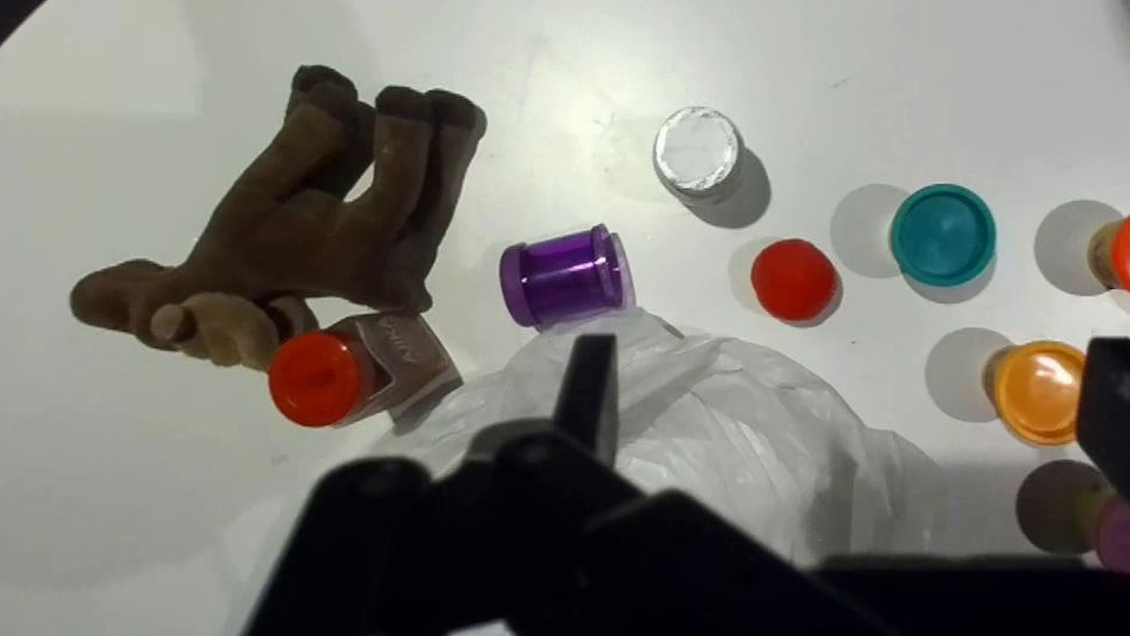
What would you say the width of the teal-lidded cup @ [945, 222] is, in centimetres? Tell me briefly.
The teal-lidded cup @ [945, 222]: about 5.1 cm.
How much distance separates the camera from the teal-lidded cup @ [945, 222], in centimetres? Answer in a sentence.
I'd estimate 43.3 cm.
